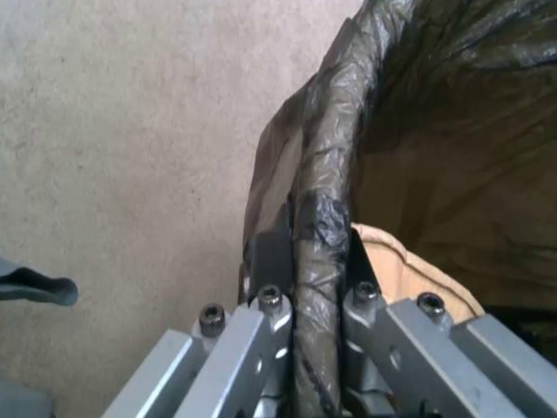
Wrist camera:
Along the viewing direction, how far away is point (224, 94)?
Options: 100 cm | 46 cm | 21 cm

46 cm

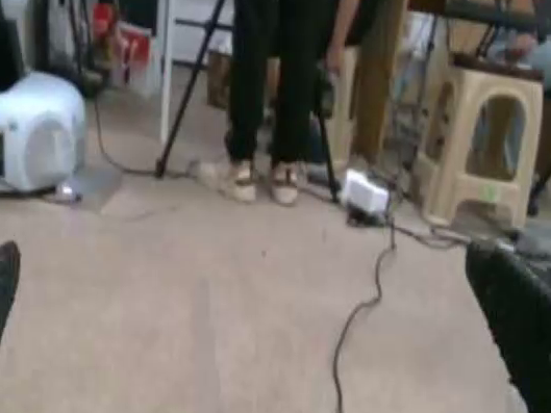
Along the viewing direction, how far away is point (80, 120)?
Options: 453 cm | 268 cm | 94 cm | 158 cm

158 cm

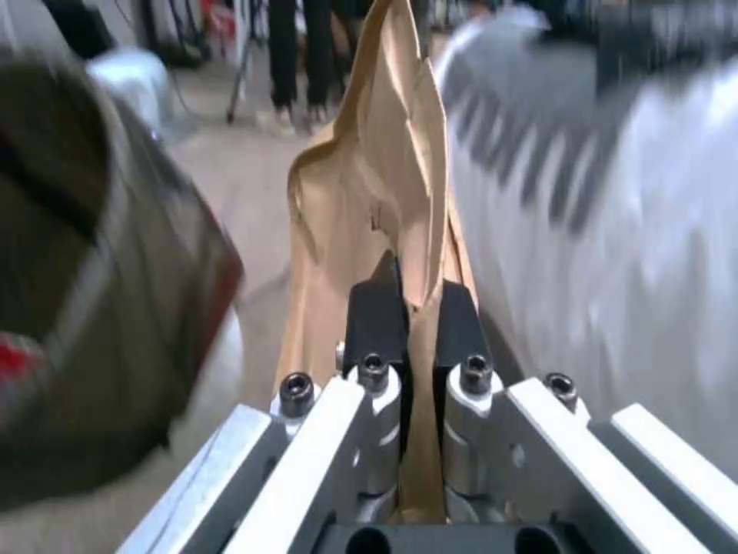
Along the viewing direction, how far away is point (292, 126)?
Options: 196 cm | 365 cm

196 cm

